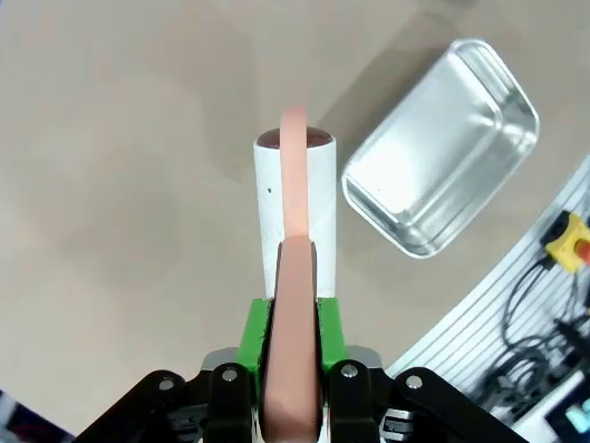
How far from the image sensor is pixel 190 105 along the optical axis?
13.47 inches

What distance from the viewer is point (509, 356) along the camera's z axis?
718mm

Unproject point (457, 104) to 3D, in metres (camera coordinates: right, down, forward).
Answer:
(0.161, -0.115, 0.367)

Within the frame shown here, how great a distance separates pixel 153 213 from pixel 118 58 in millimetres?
150

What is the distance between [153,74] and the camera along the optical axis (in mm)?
327

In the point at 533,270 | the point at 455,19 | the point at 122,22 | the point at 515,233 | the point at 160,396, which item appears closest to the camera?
the point at 160,396

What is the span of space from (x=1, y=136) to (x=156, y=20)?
19.5 cm

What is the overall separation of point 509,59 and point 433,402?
388mm

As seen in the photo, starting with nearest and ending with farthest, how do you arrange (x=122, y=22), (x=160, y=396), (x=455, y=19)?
(x=160, y=396) < (x=122, y=22) < (x=455, y=19)

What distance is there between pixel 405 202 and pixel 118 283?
12.18 inches

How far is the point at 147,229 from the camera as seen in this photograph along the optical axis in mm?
379

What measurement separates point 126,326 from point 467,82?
17.44 inches

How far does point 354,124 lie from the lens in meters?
0.366

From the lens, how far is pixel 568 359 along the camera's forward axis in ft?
2.414

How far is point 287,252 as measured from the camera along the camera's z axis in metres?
0.167

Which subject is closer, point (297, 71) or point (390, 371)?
point (297, 71)

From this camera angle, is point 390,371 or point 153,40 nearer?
point 153,40

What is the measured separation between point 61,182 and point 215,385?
334 millimetres

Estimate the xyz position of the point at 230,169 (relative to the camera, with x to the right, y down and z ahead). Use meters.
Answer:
(-0.060, -0.048, 0.368)

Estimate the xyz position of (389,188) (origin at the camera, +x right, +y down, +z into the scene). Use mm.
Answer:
(94, -33, 391)

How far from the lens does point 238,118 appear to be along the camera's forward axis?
0.352 metres

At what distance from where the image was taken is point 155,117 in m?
0.342

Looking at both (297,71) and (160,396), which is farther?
(297,71)
